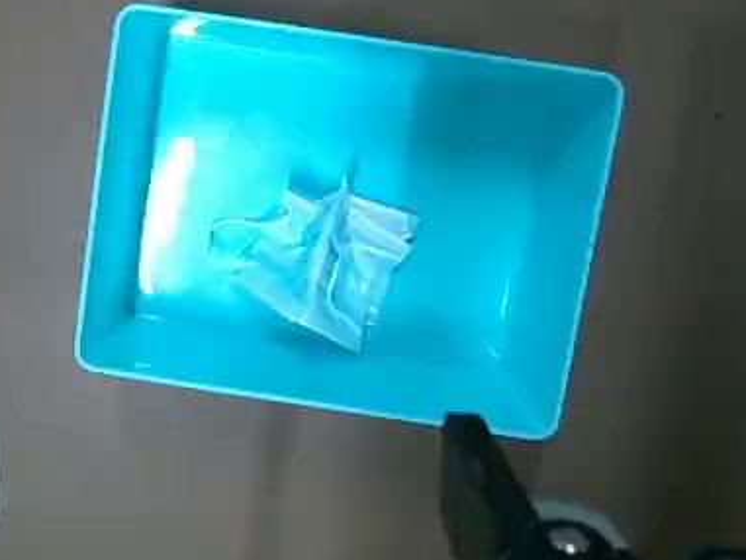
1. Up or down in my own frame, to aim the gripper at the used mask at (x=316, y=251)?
It's down in the gripper's frame.
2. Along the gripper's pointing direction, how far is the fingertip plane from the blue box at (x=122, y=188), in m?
0.382 m.
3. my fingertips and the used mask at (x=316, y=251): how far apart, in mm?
My estimate: 381 mm.
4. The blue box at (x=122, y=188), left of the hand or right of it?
Left, no doubt.
